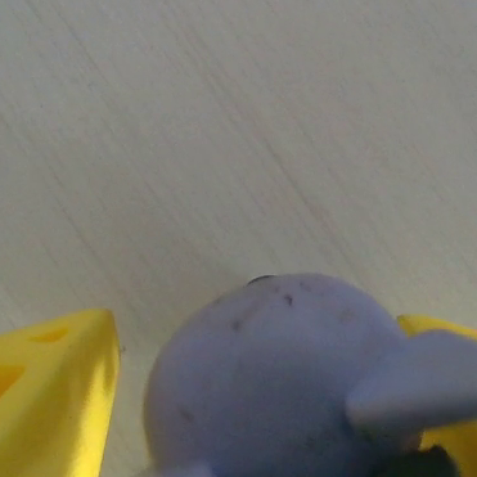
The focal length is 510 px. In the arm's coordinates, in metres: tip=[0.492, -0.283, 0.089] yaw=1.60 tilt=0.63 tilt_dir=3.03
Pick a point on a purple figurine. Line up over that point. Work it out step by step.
Purple figurine: at (279, 378)
Going straight down, the gripper lands at: (256, 339)
Gap right in the image ≈ 0.000 m
Gap up in the image ≈ 0.001 m
Image right, in the arm's axes = (cos(yaw), sin(yaw)) = (cos(1.60), sin(1.60)) = (-0.029, 1.000)
Image up, in the arm's axes = (-sin(yaw), cos(yaw)) = (-1.000, -0.029)
Move = gap right × image right + gap up × image up = 0.000 × (-0.029, 1.000) + 0.001 × (-1.000, -0.029) = (-0.001, 0.000) m
New position = tip + move = (0.492, -0.283) + (-0.001, 0.000) = (0.491, -0.283) m
Distance to move = √((-0.001)² + 0.000²) = 0.001 m
Lined up before the move (within 0.02 m)? 0.001 < 0.02, so yes
